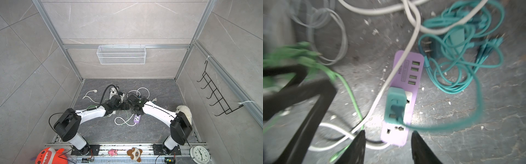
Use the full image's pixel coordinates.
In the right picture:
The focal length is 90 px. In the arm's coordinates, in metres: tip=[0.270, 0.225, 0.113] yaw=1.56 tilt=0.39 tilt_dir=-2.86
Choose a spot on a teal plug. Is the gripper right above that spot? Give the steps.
Teal plug: at (395, 106)
Going straight down, the gripper lands at: (390, 119)
Gap right in the image ≈ 0.007 m
Gap up in the image ≈ 0.016 m
Image right, in the arm's axes = (cos(yaw), sin(yaw)) = (cos(1.56), sin(1.56)) = (0.011, 1.000)
Image up, in the arm's axes = (-sin(yaw), cos(yaw)) = (-1.000, 0.011)
Move = gap right × image right + gap up × image up = 0.007 × (0.011, 1.000) + 0.016 × (-1.000, 0.011) = (-0.016, 0.007) m
Goal = tip + move = (0.270, 0.225) + (-0.016, 0.007) = (0.254, 0.232) m
Distance to move = √((-0.016)² + 0.007²) = 0.017 m
Lined up (within 0.02 m)? 0.017 < 0.02, so yes
